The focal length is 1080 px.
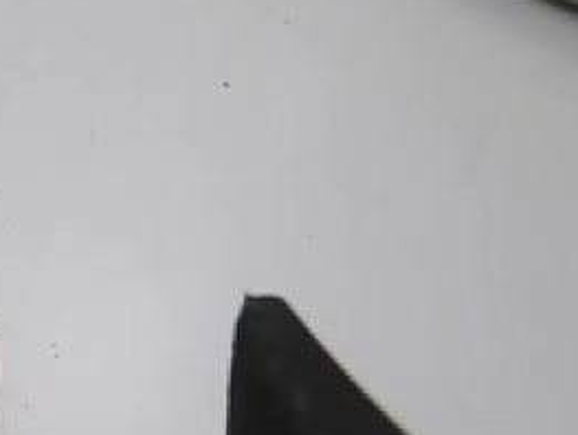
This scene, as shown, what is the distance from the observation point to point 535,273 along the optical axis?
41.0 centimetres

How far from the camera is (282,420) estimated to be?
0.096m

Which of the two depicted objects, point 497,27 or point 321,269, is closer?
point 321,269

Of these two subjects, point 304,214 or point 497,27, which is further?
point 497,27

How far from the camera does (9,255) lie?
0.382m

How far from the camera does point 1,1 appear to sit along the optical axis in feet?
1.491

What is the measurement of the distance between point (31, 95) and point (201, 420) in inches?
6.07

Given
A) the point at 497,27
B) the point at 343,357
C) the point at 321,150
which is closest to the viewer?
the point at 343,357

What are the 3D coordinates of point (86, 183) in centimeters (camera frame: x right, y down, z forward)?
(-7.7, -1.3, 40.5)

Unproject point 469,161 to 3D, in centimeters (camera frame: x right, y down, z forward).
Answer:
(7.0, -2.2, 43.7)

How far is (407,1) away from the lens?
488mm

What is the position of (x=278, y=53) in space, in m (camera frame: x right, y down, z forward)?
(-0.004, -0.069, 0.458)

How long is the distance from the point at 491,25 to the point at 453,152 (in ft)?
0.256

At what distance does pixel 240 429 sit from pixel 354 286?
28.4 centimetres

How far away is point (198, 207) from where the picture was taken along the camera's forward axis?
15.96 inches

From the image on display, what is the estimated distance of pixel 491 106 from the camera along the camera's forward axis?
45.7 centimetres

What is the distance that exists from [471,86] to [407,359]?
134 millimetres

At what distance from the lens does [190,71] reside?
1.461 feet

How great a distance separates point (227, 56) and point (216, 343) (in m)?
0.137

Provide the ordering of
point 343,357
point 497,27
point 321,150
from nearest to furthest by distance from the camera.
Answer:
point 343,357
point 321,150
point 497,27

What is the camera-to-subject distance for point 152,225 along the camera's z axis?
398 millimetres

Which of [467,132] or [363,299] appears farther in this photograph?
[467,132]

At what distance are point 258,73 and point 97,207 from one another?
0.315ft
